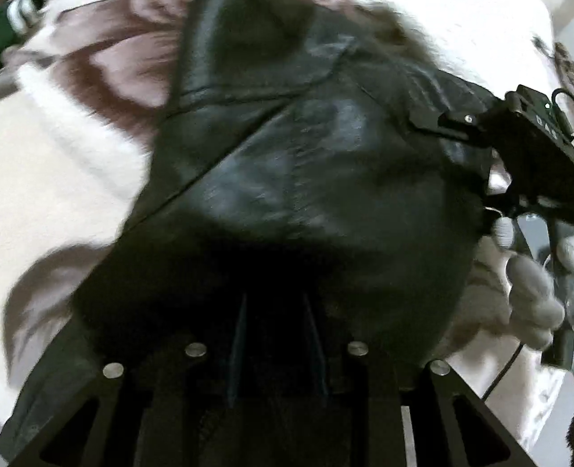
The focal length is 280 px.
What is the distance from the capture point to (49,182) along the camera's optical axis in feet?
0.582

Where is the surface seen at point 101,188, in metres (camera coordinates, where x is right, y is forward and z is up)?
(-0.155, 0.189, 0.037)

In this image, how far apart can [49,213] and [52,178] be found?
1.35 inches

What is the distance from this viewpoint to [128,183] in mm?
194

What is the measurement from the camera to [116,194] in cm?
19.1

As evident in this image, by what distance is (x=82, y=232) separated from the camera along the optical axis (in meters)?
0.179

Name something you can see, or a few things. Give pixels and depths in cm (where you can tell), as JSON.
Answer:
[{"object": "floral blanket", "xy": [44, 190], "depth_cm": 17.5}, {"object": "fleecy cream blanket", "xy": [22, 199]}]

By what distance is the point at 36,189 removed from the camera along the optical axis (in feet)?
0.566

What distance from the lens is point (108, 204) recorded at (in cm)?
18.8

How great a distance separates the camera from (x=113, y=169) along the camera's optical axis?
193 mm

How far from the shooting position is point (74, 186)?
0.601ft

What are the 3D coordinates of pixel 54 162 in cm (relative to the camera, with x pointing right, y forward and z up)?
(-21.8, 18.1, 6.6)
